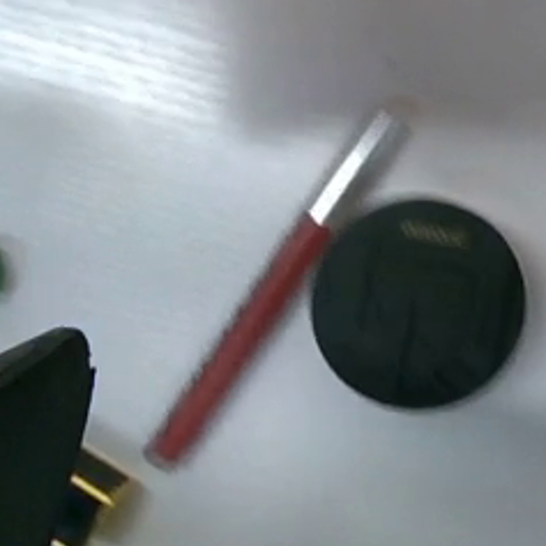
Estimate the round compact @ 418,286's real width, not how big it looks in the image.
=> ~0.060 m
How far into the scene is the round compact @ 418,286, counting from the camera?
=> ~0.257 m
